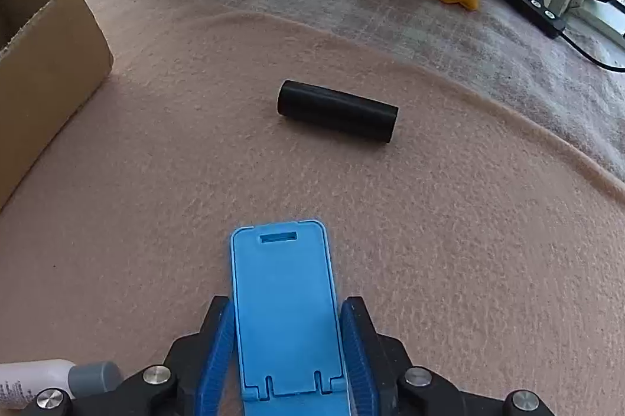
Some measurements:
> Length of the small black cylinder (longest side)?
[1] 2 centimeters
[2] 5 centimeters
[3] 1 centimeter
[4] 11 centimeters
[2] 5 centimeters
> Measured side to side, is the small black cylinder larger than 3.6 centimeters?
[1] Yes
[2] No
[2] No
